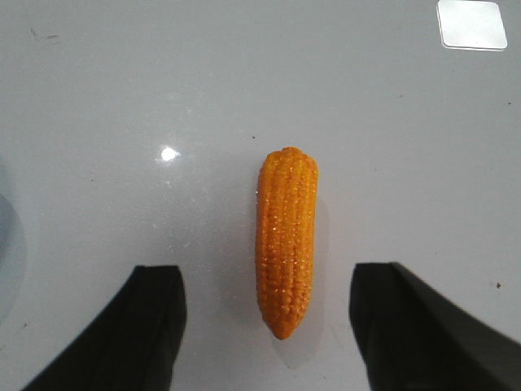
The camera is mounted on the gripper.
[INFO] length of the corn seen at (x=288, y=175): 14cm
